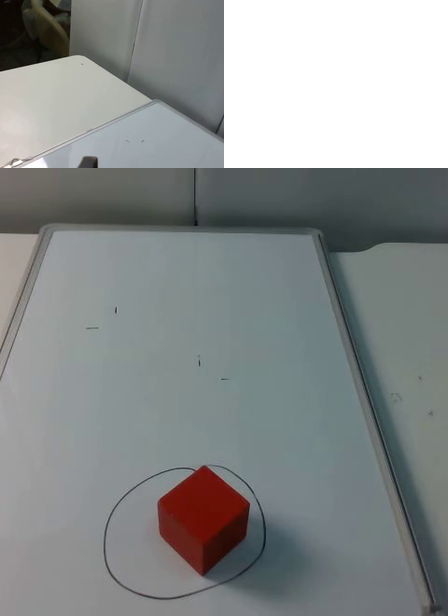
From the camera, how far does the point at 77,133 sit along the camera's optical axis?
761mm

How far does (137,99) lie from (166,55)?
17.0 cm

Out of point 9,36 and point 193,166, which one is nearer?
point 193,166

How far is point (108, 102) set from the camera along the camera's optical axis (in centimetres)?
90.9

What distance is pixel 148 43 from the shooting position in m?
0.968

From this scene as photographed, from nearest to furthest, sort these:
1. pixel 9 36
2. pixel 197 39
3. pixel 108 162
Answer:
pixel 108 162
pixel 197 39
pixel 9 36

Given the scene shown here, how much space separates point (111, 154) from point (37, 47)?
2.178 metres

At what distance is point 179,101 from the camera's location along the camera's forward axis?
92.5 cm

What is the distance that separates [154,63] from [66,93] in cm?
31.3

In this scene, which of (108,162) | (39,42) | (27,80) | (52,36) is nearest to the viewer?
(108,162)

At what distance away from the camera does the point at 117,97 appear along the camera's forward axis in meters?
0.947

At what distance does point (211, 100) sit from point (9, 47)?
8.189ft

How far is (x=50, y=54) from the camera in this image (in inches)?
106.58

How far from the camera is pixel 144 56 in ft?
3.276

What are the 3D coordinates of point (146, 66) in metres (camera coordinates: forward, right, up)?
(1.003, 0.122, 0.061)

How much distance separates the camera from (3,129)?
73.6cm

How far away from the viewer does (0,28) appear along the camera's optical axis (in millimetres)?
2861

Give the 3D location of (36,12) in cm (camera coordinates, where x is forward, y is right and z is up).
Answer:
(251.0, -65.1, 61.7)

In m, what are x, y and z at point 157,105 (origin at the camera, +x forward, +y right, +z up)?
(0.925, 0.150, -0.069)

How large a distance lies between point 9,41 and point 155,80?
89.78 inches

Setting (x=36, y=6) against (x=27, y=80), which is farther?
(x=36, y=6)

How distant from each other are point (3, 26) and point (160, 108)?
7.868 feet

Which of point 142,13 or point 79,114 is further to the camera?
point 142,13
